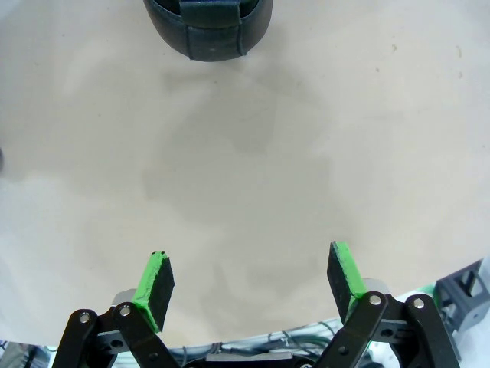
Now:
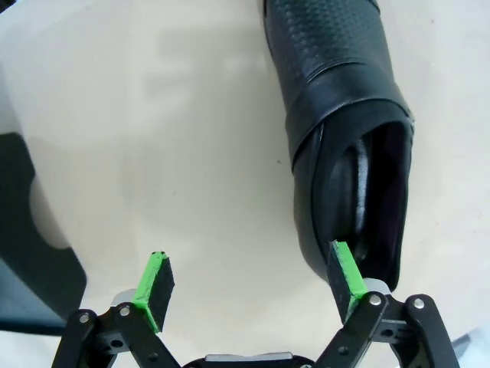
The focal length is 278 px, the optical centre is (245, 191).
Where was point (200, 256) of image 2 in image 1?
[88, 97]
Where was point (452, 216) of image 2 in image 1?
[414, 41]
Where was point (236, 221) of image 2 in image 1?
[118, 45]
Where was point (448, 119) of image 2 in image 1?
out of view
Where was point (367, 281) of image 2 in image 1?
on the gripper
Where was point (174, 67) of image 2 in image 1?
out of view
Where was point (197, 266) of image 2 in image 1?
[87, 111]
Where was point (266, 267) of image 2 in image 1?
[160, 100]
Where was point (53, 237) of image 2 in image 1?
out of view
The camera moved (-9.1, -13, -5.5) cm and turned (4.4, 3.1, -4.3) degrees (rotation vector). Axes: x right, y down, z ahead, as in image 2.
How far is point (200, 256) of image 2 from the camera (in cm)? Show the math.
In image 1: (88, 97)
Lens distortion: too large to triangulate
Depth by eye ≈ 24.5 cm
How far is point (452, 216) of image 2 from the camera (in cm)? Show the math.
In image 1: (414, 41)
Lens distortion: too large to triangulate
Depth by eye ≈ 25.1 cm
